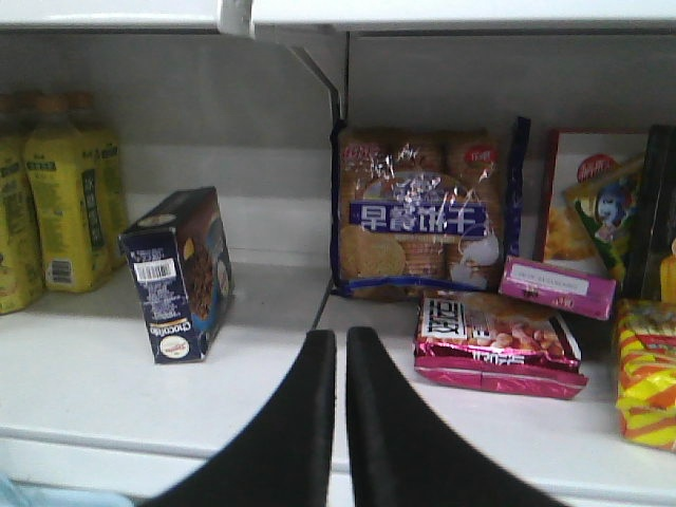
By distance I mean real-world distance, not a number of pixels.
Query: How distant is the spot at pixel (310, 273) from the spot at pixel (21, 76)? Tell me briefly.
Result: Around 0.422 m, point to point.
Query: Work out which of the spot at pixel (488, 289) and the spot at pixel (175, 89) is closer to the camera. Tell me briefly.
Result: It looks like the spot at pixel (488, 289) is nearer.
Query: Measure how far the spot at pixel (175, 89) and the spot at pixel (126, 418) are from each other. Tell me briefly.
Result: Just about 0.389 m.
Query: Depth check: is the spot at pixel (21, 76) in front of the spot at pixel (126, 418) from the camera's point of view?
Result: no
